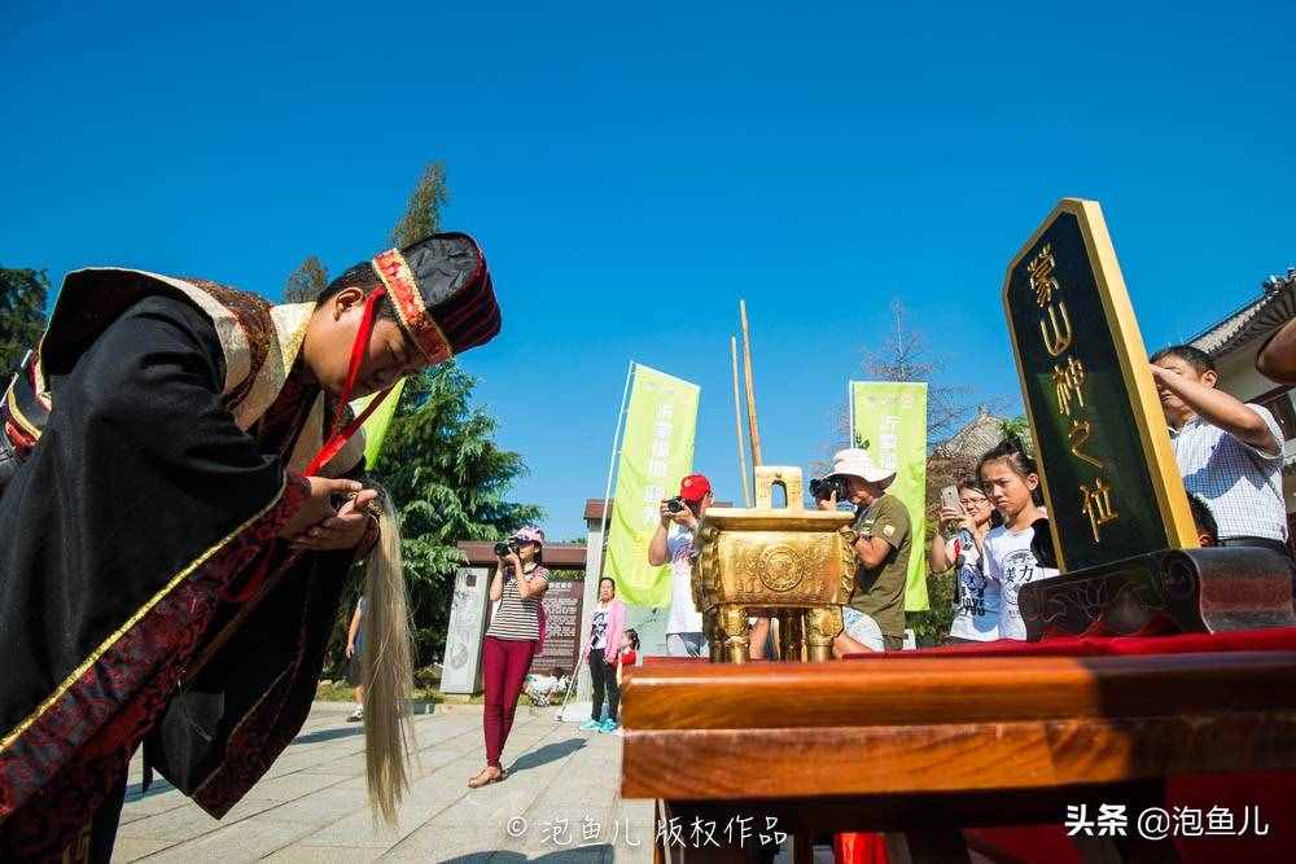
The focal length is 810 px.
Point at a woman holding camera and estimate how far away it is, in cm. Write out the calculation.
Pixel: (509, 640)
Edge pixels: (484, 785), (530, 526)
Size in the image = sqrt((530 - 484)^2 + (785 - 526)^2) = 263 px
Actual size ≈ 157.8 cm
Distance from the camera = focal length * actual size / size in the image = 810 * 157.8 / 263 = 486.0 cm
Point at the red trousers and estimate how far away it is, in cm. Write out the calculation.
Pixel: (503, 688)
Edge pixels: (491, 764), (511, 639)
Size in the image = sqrt((511 - 491)^2 + (764 - 639)^2) = 127 px
Actual size ≈ 74.0 cm
Distance from the camera = focal length * actual size / size in the image = 810 * 74.0 / 127 = 472.0 cm
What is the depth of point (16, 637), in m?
1.592
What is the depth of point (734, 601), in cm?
213.7
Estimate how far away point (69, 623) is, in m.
1.624
